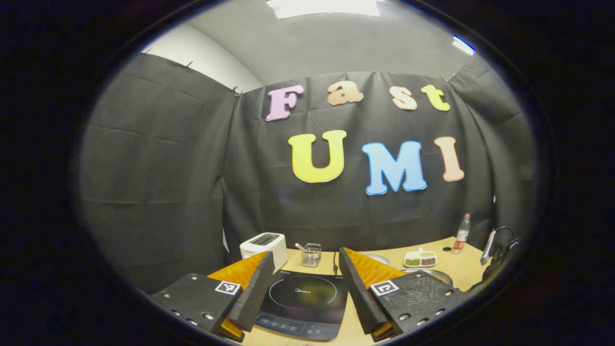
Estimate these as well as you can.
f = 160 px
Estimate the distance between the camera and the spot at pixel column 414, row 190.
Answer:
72.7 centimeters
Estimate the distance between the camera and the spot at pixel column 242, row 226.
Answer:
91.1 centimeters
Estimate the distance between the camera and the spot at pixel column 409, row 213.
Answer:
71.7 centimeters
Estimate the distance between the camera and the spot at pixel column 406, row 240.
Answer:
69.3 centimeters
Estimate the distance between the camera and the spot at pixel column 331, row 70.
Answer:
186.9 centimeters
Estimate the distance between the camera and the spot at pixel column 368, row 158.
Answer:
80.9 centimeters
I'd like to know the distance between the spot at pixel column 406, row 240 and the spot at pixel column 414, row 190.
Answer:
33.5 centimeters
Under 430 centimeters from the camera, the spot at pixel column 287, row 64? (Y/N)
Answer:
Y
